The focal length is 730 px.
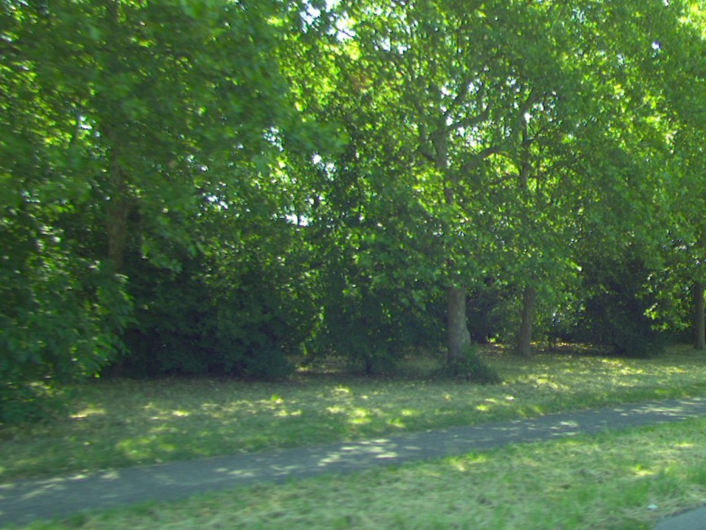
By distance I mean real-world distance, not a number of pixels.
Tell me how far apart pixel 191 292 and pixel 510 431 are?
9.18 metres

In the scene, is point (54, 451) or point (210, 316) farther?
point (210, 316)

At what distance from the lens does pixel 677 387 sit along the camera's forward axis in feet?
56.0

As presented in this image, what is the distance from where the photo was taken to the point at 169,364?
59.2 ft

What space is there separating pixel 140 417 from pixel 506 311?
19.8m

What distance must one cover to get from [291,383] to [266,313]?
6.36ft

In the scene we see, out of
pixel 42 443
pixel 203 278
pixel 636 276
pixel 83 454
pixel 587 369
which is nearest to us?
pixel 83 454

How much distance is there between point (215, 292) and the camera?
17928mm

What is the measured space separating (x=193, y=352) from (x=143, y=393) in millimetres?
2382

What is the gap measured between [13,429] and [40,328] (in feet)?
5.10

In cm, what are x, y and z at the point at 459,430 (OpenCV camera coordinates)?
(169, 252, 1136)

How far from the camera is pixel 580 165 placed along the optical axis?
15654mm

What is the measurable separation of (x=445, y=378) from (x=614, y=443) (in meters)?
9.24

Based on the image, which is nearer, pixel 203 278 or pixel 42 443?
pixel 42 443

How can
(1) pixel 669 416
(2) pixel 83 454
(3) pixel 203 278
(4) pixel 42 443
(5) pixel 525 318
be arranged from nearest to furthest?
1. (2) pixel 83 454
2. (4) pixel 42 443
3. (1) pixel 669 416
4. (3) pixel 203 278
5. (5) pixel 525 318

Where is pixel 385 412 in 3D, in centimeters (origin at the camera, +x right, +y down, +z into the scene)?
(58, 251, 1284)

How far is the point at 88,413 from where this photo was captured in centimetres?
1326

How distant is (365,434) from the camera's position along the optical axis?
1097cm

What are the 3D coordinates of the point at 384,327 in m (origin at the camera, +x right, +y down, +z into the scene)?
(0.96, 1.79, 21.71)

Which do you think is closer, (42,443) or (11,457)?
(11,457)

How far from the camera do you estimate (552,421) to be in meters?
12.3

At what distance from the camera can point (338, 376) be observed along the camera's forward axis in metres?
19.8

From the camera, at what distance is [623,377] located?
19344mm
